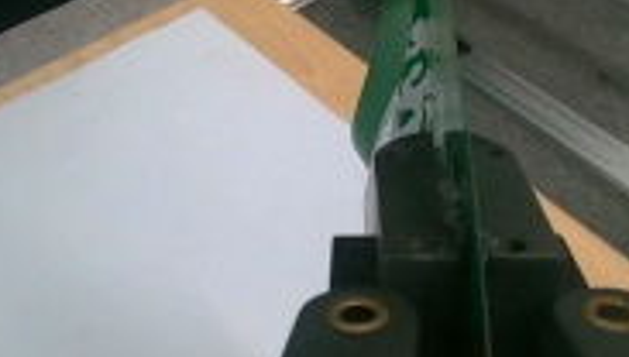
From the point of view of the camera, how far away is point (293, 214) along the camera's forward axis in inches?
18.55

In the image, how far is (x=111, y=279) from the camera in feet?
1.464

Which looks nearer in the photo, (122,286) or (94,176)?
(122,286)

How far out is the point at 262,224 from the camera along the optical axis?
46.7 cm

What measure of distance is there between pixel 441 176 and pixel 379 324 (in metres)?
0.037

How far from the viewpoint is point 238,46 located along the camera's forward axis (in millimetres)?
573

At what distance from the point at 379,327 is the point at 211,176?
428mm

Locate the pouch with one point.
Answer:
(414, 66)

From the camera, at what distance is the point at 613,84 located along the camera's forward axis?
1470 mm

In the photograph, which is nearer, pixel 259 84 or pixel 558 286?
pixel 558 286

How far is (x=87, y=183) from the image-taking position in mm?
493

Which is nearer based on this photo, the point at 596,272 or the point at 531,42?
the point at 596,272

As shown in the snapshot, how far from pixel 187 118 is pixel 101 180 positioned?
0.073 metres

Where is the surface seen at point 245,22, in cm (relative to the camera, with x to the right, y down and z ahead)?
(-5.4, -12.7, 60.6)

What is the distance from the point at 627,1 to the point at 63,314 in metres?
1.543

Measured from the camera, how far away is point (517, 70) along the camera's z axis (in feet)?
4.943

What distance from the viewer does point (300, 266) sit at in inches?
17.57

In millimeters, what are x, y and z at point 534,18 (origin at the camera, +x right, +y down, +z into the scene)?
(489, -354, 1608)
